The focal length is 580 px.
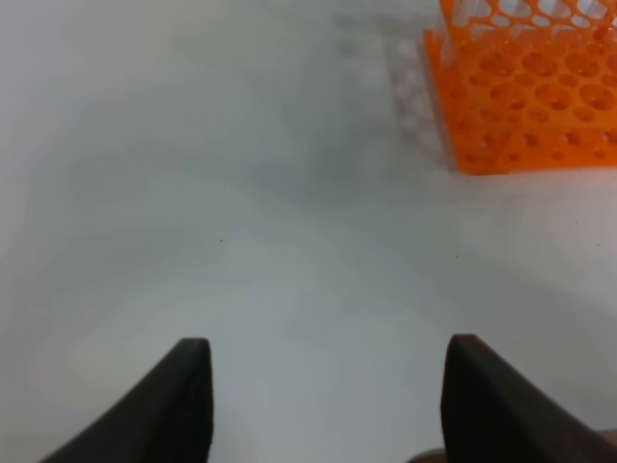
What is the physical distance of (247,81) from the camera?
1.676 feet

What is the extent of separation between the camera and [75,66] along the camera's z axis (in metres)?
0.502

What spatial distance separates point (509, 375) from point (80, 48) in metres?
0.500

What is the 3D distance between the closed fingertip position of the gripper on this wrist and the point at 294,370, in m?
0.257

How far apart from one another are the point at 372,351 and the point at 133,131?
255 millimetres

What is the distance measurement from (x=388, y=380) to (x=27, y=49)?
409mm

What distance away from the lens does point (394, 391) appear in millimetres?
372

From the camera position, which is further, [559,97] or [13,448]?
[559,97]

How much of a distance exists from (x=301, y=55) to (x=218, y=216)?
0.191 meters

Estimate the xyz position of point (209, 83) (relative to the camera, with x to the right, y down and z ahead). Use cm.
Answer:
(-8.9, -13.0, 50.6)

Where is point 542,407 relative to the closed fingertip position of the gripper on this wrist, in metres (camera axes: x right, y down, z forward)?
(0.039, 0.002, -0.015)

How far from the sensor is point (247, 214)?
435mm

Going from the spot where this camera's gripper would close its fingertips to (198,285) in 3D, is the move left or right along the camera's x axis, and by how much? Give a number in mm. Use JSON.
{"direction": "left", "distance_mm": 82}

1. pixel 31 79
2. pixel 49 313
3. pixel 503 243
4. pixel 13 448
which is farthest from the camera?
pixel 31 79

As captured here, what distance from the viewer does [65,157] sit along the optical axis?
44.9 cm

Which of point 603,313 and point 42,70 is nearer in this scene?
point 603,313

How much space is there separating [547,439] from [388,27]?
1.703 feet

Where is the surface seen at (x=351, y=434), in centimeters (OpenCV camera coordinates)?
(2.3, 12.1, 35.5)

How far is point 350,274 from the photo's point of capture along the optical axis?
41.5cm

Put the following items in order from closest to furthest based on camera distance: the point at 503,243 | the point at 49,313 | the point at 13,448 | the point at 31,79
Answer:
the point at 13,448
the point at 49,313
the point at 503,243
the point at 31,79

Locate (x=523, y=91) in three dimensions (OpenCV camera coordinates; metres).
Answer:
(0.165, -0.112, 0.464)

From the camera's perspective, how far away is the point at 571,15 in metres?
0.527

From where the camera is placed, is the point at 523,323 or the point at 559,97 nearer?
the point at 523,323

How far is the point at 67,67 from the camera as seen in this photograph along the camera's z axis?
19.72 inches

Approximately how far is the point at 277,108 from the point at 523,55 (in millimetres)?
209

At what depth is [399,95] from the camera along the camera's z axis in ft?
1.701

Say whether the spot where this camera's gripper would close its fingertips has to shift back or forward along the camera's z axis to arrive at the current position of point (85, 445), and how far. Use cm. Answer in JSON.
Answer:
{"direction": "back", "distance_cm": 3.1}
